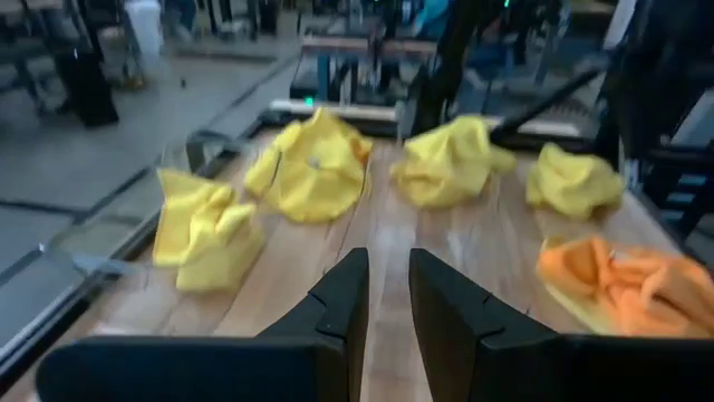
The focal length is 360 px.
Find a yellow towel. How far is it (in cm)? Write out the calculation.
Position in the image: (452, 161)
Edge pixels: (399, 187), (492, 145)
Apparent span = √((492 − 399)² + (187 − 145)²) = 102 px
True span ≈ 16.8 cm
Distance from the camera = focal length × true span / apparent span = 360 × 16.8 / 102 = 59.3 cm
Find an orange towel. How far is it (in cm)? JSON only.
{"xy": [636, 288], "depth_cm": 36.7}
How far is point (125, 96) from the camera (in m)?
3.422
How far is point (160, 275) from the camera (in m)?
0.446
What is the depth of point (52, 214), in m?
1.893
